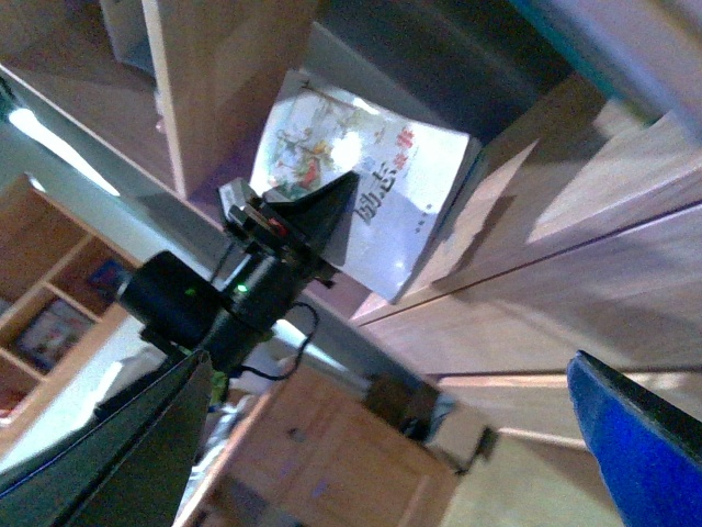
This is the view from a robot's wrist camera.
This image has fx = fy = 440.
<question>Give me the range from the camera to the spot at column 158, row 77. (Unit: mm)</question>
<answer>378 millimeters from the camera.</answer>
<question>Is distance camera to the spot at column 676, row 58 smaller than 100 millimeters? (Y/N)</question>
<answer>N.</answer>
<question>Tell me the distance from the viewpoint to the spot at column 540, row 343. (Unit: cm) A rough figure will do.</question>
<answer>42 centimeters from the camera.</answer>
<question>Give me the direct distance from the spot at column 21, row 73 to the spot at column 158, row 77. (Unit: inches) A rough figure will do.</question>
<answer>The distance is about 17 inches.</answer>
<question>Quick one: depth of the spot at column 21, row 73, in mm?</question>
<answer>I'd estimate 645 millimeters.</answer>
